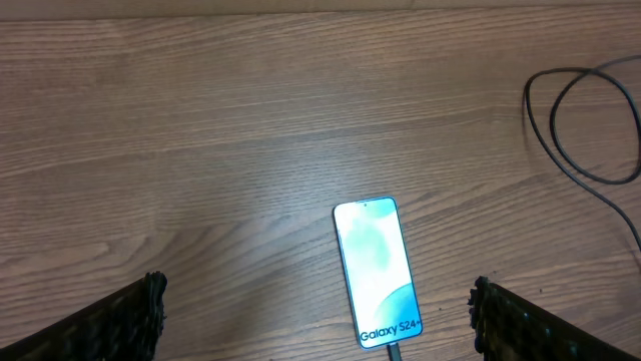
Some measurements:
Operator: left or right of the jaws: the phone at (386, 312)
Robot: Right.
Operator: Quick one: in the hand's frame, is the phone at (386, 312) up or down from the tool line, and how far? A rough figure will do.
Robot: Down 21 centimetres.
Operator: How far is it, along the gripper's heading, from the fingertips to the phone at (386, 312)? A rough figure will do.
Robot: Approx. 19 centimetres.
